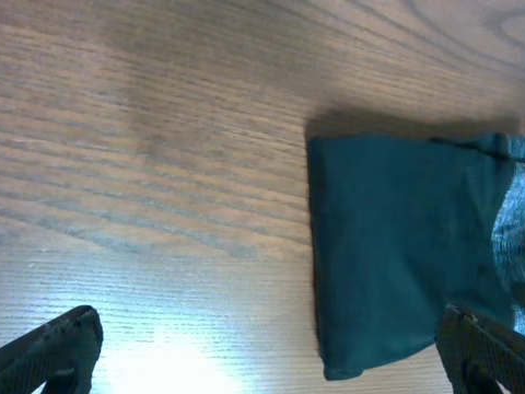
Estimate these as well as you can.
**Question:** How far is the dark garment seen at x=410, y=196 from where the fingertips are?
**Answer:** About 25.7 centimetres from the dark garment seen at x=410, y=196.

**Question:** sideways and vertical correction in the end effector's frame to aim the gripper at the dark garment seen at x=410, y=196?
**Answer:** The in-plane displacement from the gripper axis to the dark garment seen at x=410, y=196 amounts to 12.5 centimetres right and 6.6 centimetres down.

